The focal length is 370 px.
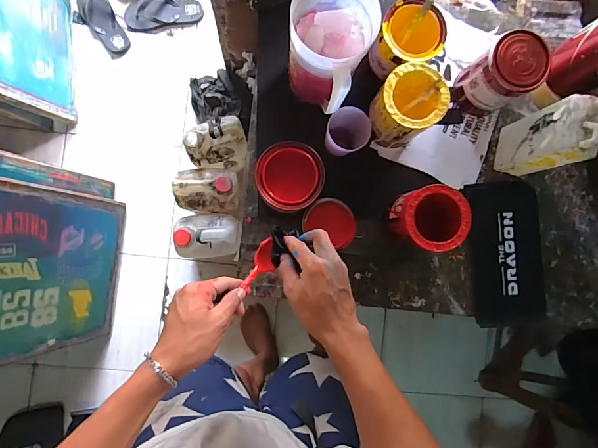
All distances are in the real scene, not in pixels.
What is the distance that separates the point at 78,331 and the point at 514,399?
1.494 meters

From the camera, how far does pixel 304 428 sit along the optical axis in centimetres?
58.5

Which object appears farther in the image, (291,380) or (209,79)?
(209,79)

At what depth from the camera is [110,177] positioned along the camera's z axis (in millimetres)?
1354

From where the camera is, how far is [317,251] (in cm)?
45.3

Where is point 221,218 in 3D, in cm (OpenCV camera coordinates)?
(-23.0, -1.7, 111.1)

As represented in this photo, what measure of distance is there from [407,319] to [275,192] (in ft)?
3.332

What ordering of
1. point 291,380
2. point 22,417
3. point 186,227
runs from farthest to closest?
point 22,417 → point 186,227 → point 291,380

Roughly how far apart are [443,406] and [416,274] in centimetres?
90.5

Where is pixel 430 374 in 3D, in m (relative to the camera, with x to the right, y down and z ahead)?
(0.493, 0.565, 1.398)

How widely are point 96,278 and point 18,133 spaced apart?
66.7 centimetres

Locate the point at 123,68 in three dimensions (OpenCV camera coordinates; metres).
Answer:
(-0.645, -0.571, 1.371)

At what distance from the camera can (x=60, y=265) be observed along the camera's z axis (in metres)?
1.079

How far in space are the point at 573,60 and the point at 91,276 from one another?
1.368 meters

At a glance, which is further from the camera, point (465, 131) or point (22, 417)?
point (22, 417)

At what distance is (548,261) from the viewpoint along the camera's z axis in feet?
2.592

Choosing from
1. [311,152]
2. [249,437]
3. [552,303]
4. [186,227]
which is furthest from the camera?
[186,227]

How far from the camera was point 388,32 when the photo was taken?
627 millimetres

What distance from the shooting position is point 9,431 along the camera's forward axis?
1285mm

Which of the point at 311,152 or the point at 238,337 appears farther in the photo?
the point at 238,337

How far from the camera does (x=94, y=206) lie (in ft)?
3.870

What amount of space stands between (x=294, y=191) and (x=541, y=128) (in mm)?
454

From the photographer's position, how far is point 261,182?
60.1cm
